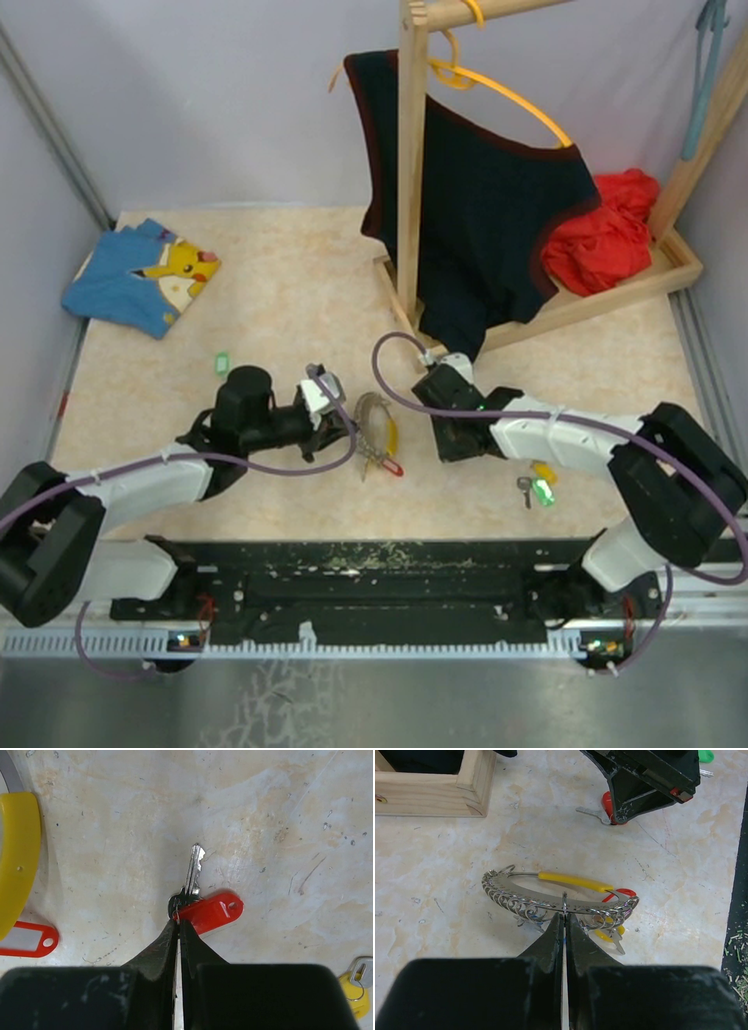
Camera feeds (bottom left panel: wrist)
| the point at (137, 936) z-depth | 15.9 cm |
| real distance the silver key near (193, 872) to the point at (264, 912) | 5.5 cm |
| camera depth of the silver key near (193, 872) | 14.2 cm |
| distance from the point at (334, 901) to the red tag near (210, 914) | 8.4 cm |
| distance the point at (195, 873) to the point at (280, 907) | 6.1 cm |
